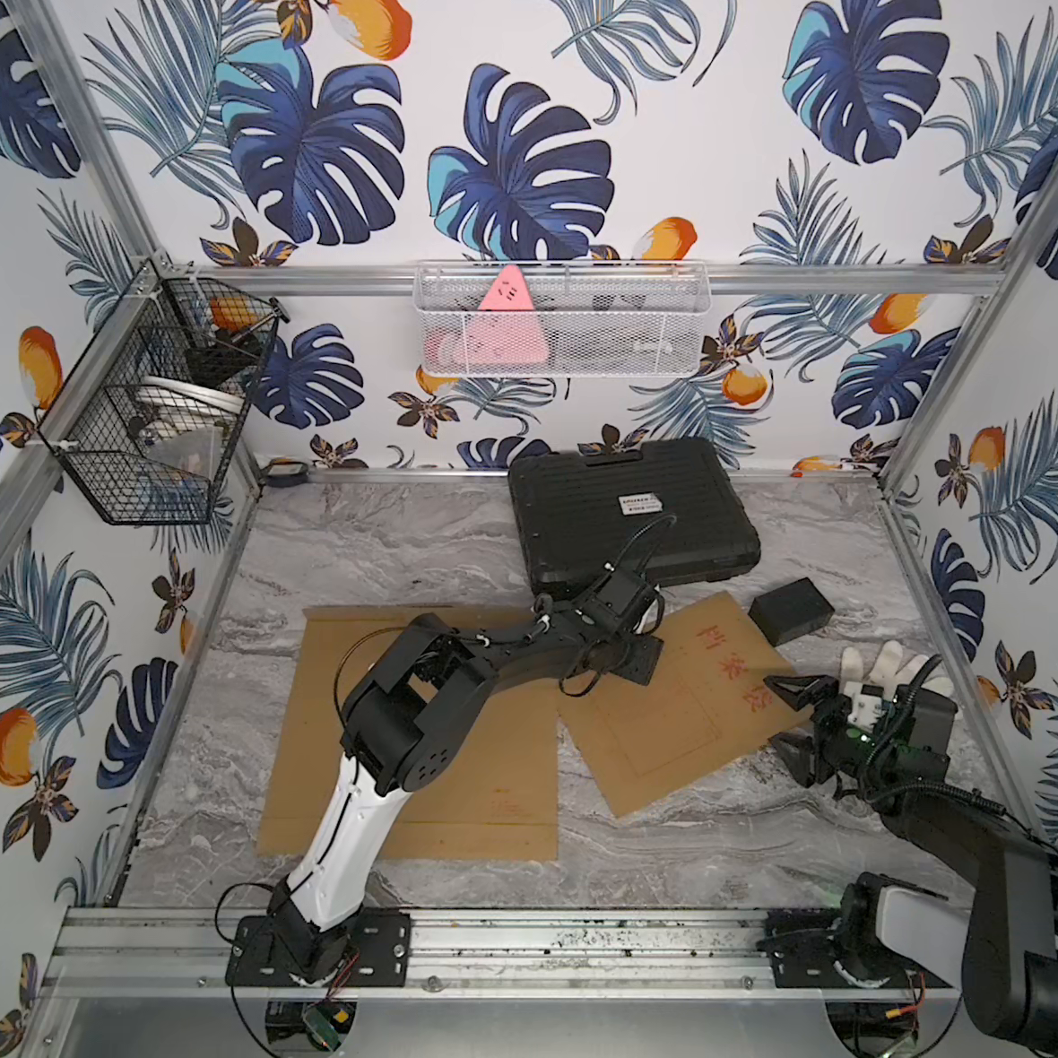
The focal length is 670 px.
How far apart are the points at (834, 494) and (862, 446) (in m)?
0.12
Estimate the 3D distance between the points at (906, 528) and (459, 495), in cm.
82.3
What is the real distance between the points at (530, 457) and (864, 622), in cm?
61.5
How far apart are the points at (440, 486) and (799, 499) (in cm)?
65.6
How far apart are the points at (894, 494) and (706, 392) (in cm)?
44.0
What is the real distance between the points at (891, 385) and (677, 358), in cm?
45.9
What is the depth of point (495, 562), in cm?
112.6
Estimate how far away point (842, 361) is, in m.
1.09
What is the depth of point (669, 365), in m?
0.93
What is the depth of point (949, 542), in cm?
111.0
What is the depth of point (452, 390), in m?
1.14
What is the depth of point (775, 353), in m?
1.07
